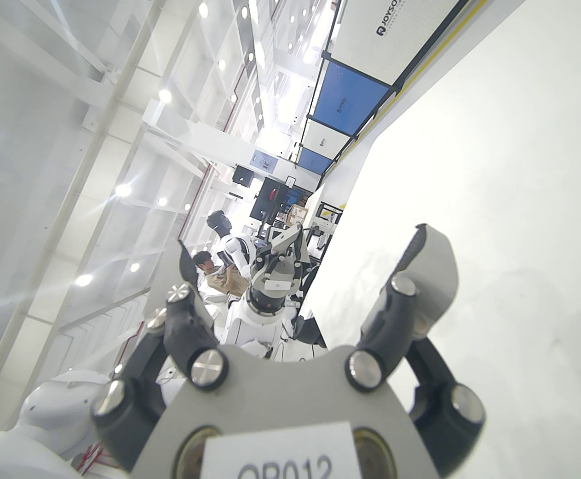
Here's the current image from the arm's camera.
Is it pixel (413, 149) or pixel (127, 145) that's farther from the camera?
pixel (127, 145)
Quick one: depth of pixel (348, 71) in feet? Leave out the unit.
8.4
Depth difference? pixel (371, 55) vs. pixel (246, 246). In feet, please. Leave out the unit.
1.3
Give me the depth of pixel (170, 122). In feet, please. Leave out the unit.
13.9
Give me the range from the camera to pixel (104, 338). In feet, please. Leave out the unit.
15.2
